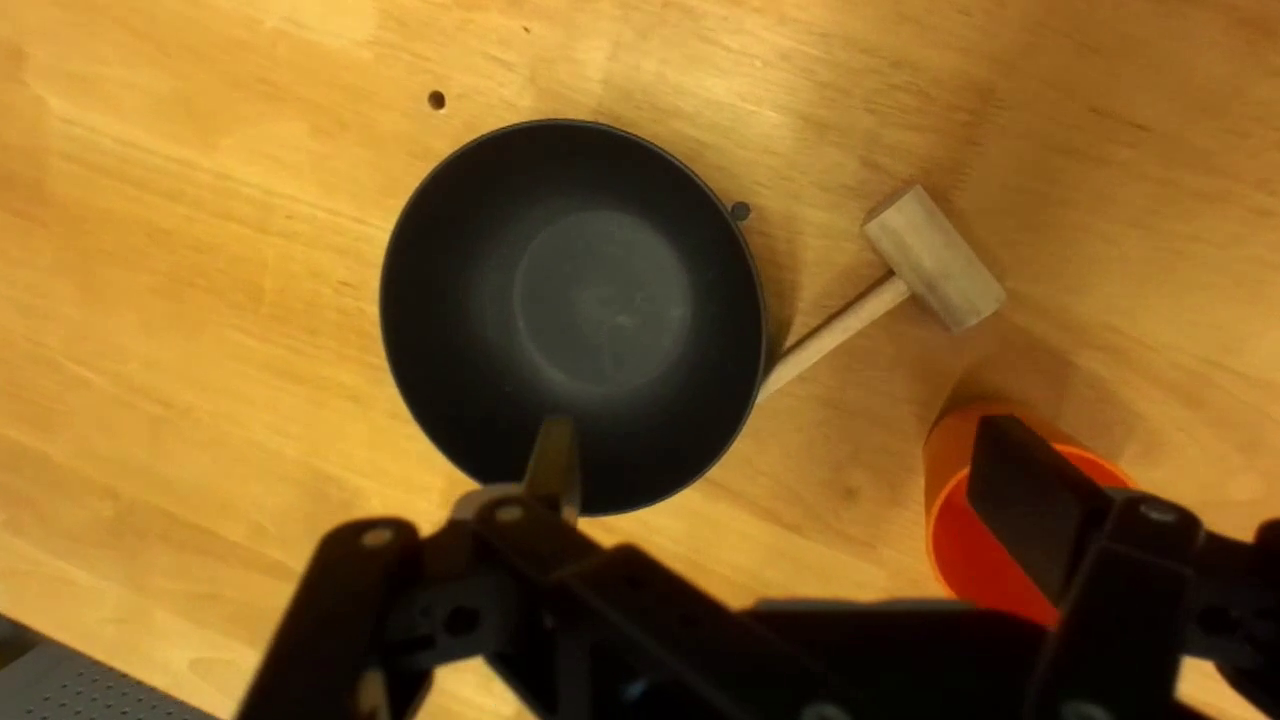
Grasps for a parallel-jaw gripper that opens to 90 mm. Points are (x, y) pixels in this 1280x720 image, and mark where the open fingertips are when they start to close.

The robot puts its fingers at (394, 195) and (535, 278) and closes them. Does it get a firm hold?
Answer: Yes

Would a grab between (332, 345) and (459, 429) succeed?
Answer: No

